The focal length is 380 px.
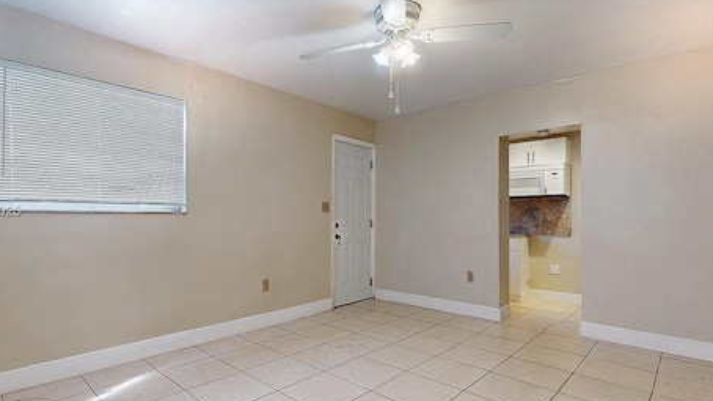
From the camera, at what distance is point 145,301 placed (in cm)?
282

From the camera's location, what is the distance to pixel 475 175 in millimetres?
4378

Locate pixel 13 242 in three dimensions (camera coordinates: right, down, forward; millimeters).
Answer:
(-2211, 272, 2199)

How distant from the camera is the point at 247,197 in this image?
3.62 meters

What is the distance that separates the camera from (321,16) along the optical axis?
2.51 meters

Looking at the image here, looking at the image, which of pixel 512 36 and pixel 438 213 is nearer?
pixel 512 36

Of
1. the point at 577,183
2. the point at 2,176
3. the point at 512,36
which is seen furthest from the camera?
the point at 577,183

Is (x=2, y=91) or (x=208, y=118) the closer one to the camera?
(x=2, y=91)

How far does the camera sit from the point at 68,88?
2.47m

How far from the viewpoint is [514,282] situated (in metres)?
5.23

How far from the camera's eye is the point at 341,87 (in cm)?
387

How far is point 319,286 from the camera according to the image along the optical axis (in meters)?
4.33

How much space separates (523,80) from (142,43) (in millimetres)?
3423

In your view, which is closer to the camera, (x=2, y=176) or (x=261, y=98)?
(x=2, y=176)

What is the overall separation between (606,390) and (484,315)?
1702 mm

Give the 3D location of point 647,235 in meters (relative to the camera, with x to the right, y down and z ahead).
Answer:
(2.45, 0.30, 3.44)

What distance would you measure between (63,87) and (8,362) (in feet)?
6.05

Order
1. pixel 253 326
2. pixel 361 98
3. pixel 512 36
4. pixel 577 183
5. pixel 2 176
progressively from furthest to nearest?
pixel 577 183 → pixel 361 98 → pixel 253 326 → pixel 512 36 → pixel 2 176

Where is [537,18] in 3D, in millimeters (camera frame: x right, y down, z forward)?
(1183, -1205, 2663)

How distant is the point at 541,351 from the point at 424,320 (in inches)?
46.7

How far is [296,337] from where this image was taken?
3410mm

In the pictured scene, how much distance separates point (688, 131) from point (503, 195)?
155cm

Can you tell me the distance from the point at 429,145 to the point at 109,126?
135 inches
